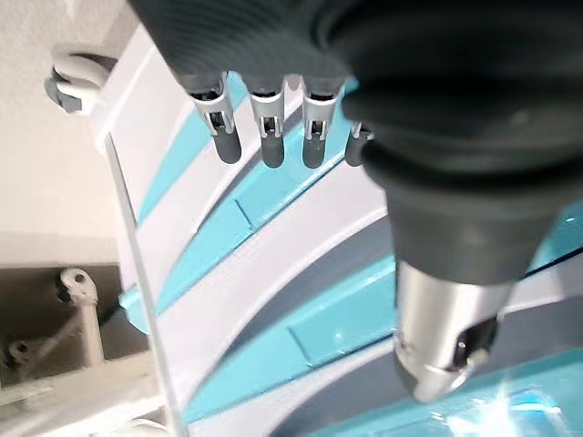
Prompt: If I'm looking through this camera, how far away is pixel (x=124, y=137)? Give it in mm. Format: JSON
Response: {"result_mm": 342}

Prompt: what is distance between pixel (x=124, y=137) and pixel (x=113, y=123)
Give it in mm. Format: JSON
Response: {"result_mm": 53}

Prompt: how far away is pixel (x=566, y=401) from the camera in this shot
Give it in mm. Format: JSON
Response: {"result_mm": 94}

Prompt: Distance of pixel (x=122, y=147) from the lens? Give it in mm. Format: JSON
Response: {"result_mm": 344}

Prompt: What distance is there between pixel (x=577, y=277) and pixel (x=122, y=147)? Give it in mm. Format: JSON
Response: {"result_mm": 409}

